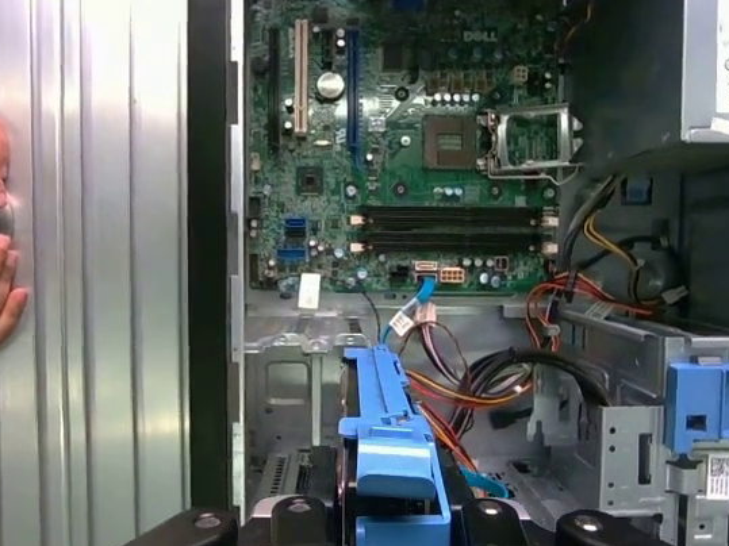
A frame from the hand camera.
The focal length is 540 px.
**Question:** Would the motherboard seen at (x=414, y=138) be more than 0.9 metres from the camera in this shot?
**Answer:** no

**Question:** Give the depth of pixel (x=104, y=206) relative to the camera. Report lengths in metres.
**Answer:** That's 0.424 metres.

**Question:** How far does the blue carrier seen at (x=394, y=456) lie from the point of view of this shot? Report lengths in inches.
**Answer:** 4.7 inches.

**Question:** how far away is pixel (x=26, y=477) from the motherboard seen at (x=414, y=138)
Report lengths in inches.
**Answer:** Looks like 16.6 inches.

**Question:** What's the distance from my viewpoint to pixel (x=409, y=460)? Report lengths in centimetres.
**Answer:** Maybe 11.7 centimetres.

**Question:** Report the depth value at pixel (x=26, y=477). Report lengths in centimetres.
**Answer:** Its depth is about 43.0 centimetres.

